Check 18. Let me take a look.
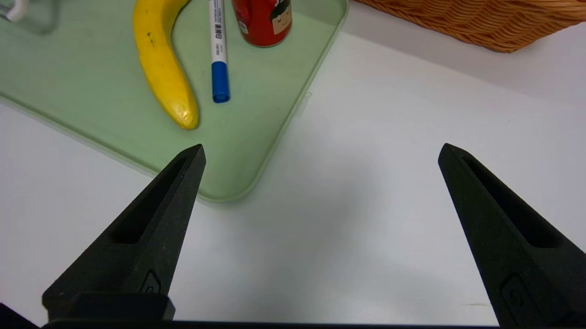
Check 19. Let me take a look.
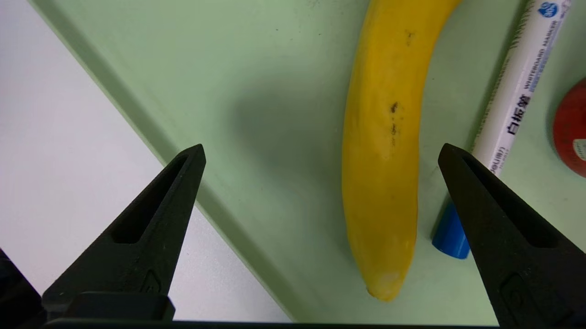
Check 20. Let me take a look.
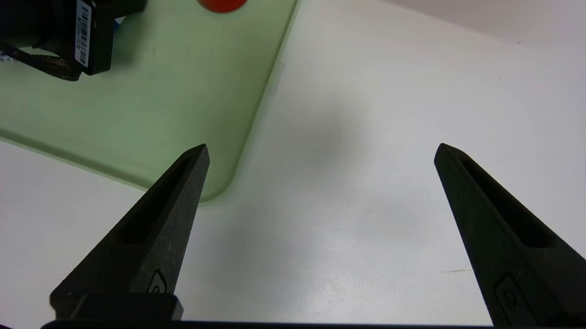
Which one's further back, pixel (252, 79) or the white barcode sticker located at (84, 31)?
pixel (252, 79)

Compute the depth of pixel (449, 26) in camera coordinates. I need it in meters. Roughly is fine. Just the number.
0.26

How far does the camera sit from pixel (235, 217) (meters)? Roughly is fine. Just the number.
0.25

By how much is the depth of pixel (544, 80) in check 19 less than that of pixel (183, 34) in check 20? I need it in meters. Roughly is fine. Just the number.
0.11

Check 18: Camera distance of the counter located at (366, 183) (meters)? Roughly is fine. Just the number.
0.26

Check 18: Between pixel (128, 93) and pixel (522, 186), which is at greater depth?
pixel (128, 93)

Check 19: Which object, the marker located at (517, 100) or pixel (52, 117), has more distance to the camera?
pixel (52, 117)

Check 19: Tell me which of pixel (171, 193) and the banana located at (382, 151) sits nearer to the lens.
pixel (171, 193)

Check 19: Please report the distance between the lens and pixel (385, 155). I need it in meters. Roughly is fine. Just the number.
0.13

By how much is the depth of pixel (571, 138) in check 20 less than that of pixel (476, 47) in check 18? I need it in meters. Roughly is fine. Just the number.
0.05

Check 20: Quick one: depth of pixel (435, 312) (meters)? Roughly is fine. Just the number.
0.24

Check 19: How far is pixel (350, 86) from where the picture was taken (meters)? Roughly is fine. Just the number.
0.14

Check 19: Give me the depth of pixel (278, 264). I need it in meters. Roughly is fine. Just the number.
0.18

